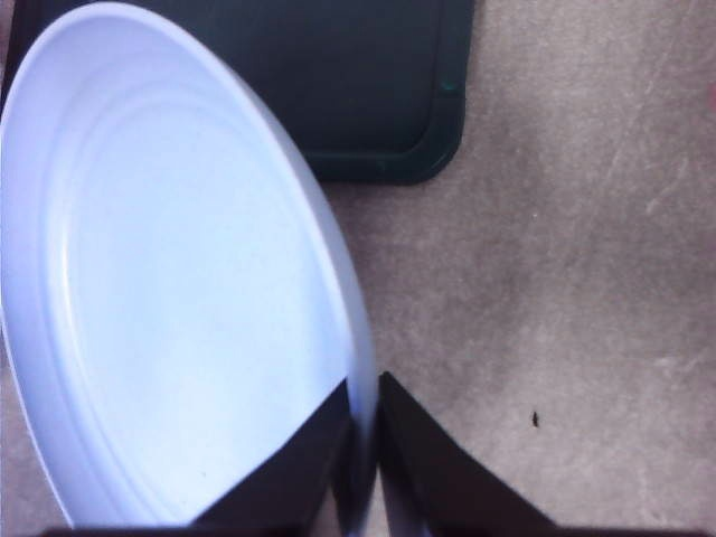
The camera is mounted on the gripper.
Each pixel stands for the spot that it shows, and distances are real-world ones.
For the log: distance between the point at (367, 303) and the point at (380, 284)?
0.4 inches
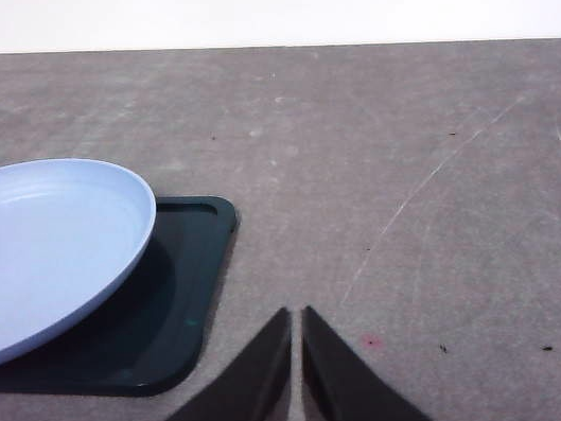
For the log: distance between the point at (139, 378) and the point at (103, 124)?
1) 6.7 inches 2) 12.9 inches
2
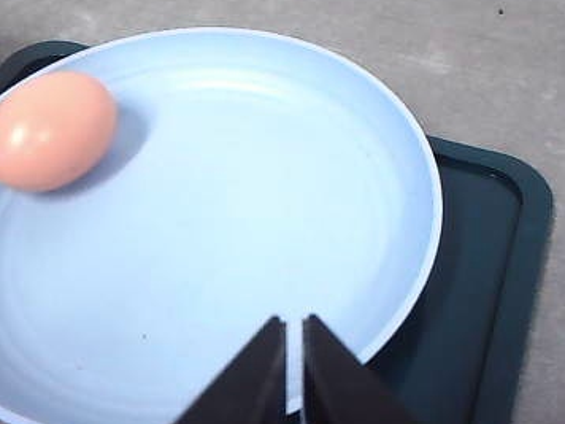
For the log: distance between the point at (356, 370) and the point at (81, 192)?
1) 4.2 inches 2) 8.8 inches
2
